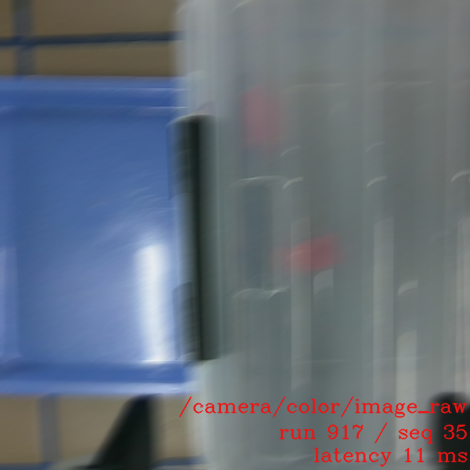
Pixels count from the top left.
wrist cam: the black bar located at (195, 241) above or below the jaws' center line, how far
About 3.6 cm up.

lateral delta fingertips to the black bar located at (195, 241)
Maybe 6.1 cm left.

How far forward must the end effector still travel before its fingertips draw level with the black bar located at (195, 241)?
17.1 cm.

